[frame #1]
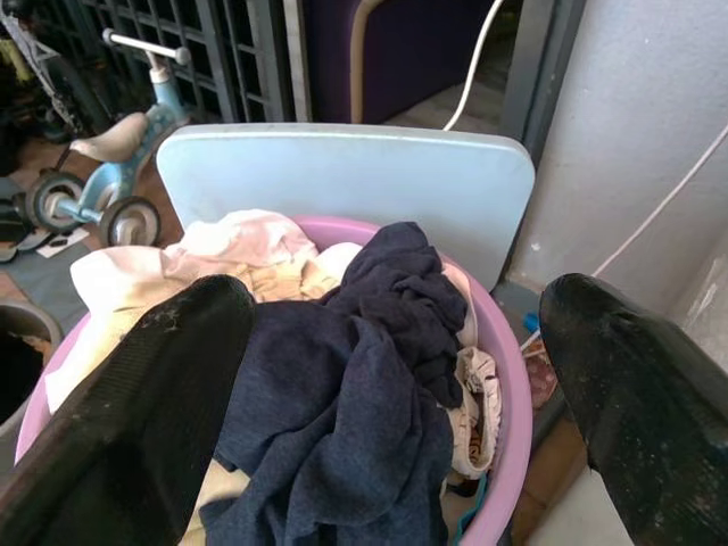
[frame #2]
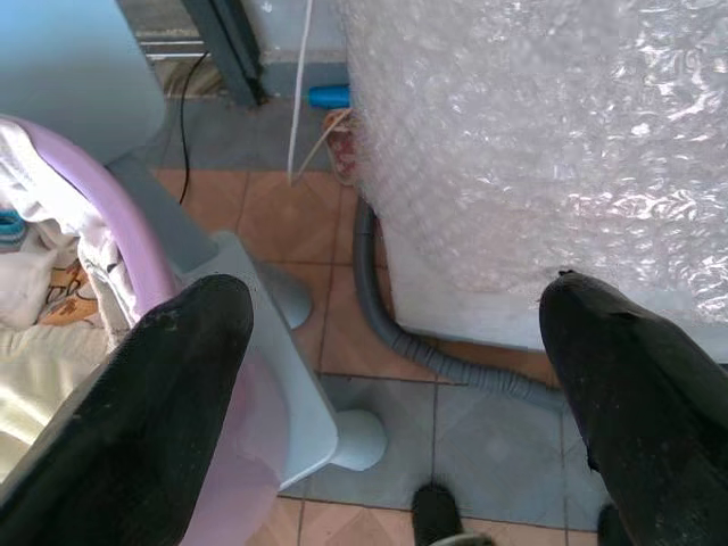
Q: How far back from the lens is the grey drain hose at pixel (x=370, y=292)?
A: From where the picture was taken, the grey drain hose at pixel (x=370, y=292) is about 30.2 inches away.
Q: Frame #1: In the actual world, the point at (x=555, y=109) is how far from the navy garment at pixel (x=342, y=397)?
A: Measured point to point, the point at (x=555, y=109) and the navy garment at pixel (x=342, y=397) are 31.0 inches apart.
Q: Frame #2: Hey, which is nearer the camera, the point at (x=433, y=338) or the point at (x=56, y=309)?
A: Looking at the point at (x=433, y=338) and the point at (x=56, y=309), what sits nearer the lens is the point at (x=56, y=309).
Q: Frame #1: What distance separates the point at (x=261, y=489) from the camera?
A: The estimated depth of the point at (x=261, y=489) from the camera is 7.9 inches.
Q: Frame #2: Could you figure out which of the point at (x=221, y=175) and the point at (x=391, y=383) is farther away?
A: When the point at (x=221, y=175) and the point at (x=391, y=383) are compared by camera distance, the farther is the point at (x=221, y=175).
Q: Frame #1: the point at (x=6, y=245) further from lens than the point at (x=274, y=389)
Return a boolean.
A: true
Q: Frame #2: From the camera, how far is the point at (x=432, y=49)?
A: Looking through the camera, the point at (x=432, y=49) is about 5.7 inches away.
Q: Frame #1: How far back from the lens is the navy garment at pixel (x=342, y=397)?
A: The navy garment at pixel (x=342, y=397) lies at roughly 8.8 inches from the camera.
